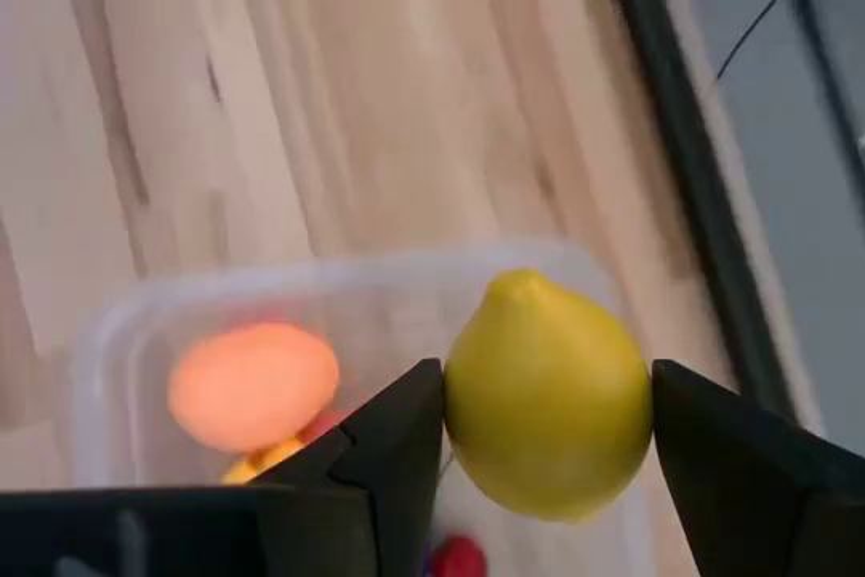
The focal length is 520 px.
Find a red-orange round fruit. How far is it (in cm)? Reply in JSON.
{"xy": [253, 385], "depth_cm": 18.4}
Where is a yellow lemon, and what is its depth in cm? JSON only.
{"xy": [547, 347], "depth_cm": 9.6}
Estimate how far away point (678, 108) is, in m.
0.28
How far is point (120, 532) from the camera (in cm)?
3.5
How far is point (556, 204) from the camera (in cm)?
26.5
